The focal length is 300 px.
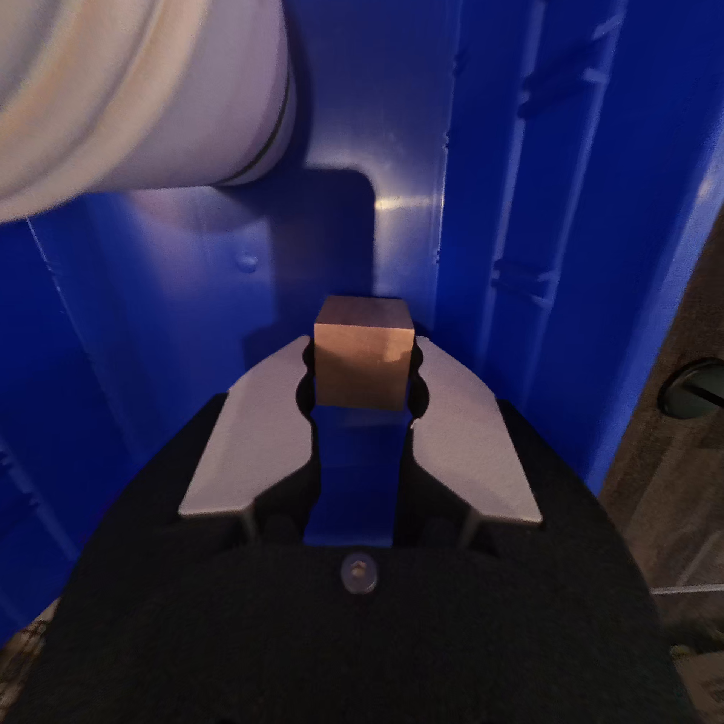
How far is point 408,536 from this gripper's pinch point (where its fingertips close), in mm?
101

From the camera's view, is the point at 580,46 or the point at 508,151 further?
the point at 508,151

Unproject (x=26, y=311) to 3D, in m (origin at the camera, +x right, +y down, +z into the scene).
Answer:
(-0.145, -0.022, 0.131)

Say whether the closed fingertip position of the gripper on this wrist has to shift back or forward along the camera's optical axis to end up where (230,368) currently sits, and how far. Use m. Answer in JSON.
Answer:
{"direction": "forward", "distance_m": 0.023}

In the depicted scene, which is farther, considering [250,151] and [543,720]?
[250,151]

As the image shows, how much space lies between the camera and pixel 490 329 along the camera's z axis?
0.360ft

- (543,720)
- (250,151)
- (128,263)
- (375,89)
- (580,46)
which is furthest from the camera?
(128,263)

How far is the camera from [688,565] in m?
1.548

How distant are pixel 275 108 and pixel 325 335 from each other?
7.0 cm

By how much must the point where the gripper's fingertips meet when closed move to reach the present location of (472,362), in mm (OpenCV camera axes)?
(45, 10, -21)

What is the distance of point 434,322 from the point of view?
15.9 cm

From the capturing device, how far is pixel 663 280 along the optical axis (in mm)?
55

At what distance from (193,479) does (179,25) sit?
0.074 metres

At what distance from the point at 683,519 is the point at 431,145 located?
6.866ft

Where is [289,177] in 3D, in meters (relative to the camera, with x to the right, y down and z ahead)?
(-0.031, -0.079, 0.130)

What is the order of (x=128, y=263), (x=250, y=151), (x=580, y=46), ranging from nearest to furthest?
(x=580, y=46), (x=250, y=151), (x=128, y=263)

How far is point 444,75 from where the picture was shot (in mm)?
117

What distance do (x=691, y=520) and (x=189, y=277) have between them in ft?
7.133

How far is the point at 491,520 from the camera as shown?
0.200ft

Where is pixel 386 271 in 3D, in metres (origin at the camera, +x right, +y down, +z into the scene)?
(0.012, -0.044, 0.148)

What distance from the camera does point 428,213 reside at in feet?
0.453

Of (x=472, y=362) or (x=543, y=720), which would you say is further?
(x=472, y=362)

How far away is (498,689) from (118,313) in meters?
0.190

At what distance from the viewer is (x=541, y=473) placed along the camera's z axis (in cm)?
7.0

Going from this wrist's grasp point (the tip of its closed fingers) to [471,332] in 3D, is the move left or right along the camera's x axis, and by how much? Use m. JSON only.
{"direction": "right", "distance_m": 0.044}

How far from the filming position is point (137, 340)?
0.516 feet
